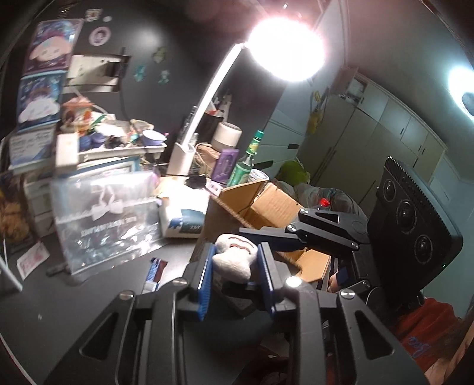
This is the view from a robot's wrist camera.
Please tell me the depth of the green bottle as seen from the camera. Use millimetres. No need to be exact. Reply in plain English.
It's about 527 mm away.
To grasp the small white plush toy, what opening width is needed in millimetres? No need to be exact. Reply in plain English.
roughly 22 mm
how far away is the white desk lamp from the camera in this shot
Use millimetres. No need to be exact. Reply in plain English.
Depth: 281 mm.
